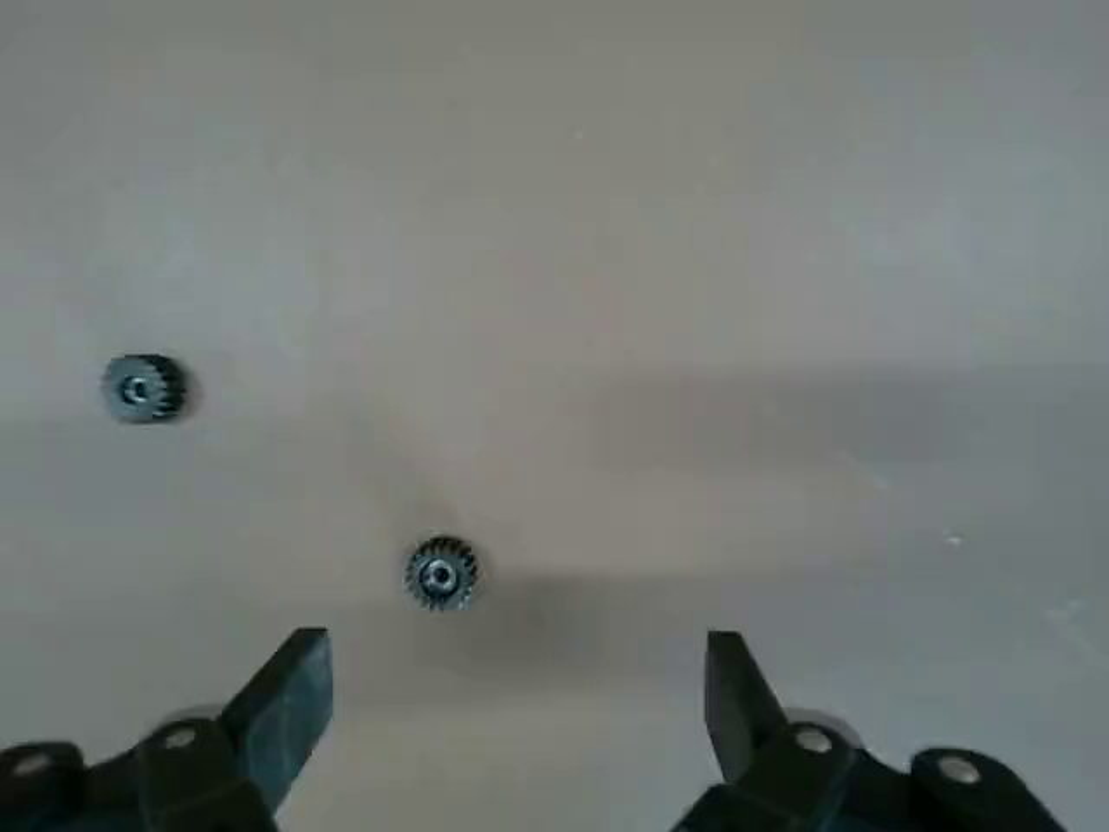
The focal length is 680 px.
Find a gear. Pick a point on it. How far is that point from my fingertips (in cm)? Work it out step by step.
Where the fingertips would meet: at (521, 643), depth ≈ 15.6 cm
Gear: at (441, 576), depth ≈ 21.0 cm
Ahead = object depth − fingertip depth = 21.0 − 15.6 = 5.4 cm
Right of the fingertips ≈ -2.8 cm
Down from the fingertips ≈ -0.4 cm
Straight-line distance = √(ahead² + right² + down²) = √(5.4² + (-2.8)² + (-0.4)²) = 6.1 cm
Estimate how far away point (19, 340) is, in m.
0.210
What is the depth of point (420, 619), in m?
0.219
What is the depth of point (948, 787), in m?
0.087
